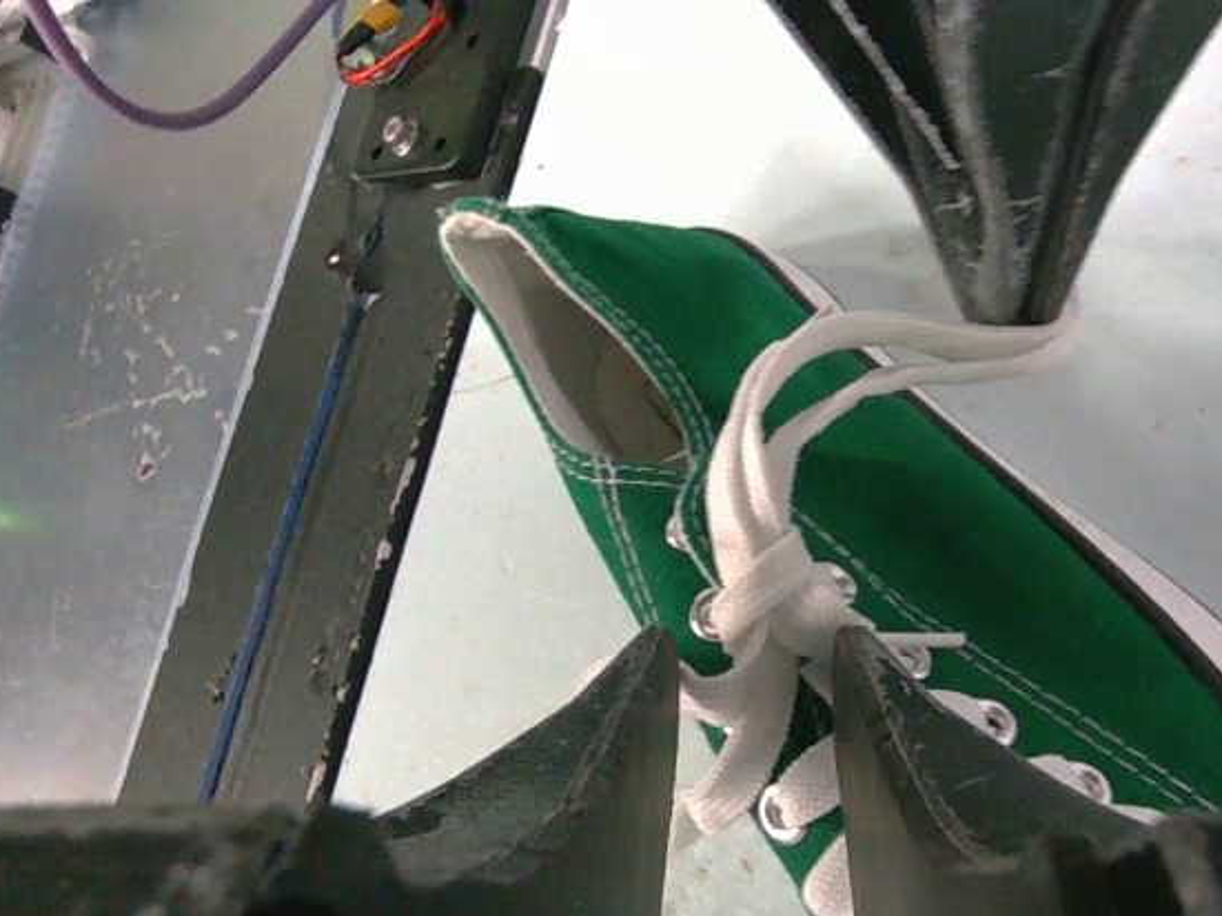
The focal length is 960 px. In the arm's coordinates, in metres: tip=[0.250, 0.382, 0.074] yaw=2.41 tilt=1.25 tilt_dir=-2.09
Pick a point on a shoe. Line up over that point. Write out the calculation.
Shoe: pixel (730, 531)
Where the gripper would land: (759, 650)
Gap right in the picture ≈ -0.003 m
Gap up in the picture ≈ 0.020 m
Picture right, in the arm's axes = (cos(yaw), sin(yaw)) = (cos(2.41), sin(2.41)) = (-0.744, 0.668)
Picture up, in the arm's axes = (-sin(yaw), cos(yaw)) = (-0.668, -0.744)
Move = gap right × picture right + gap up × picture up = -0.003 × (-0.744, 0.668) + 0.020 × (-0.668, -0.744) = (-0.011, -0.017) m
New position = tip + move = (0.250, 0.382) + (-0.011, -0.017) = (0.239, 0.365) m
Distance to move = √((-0.011)² + (-0.017)²) = 0.02025 m
Lined up before the move (within 0.02 m)? 0.02025 ≥ 0.02, so no
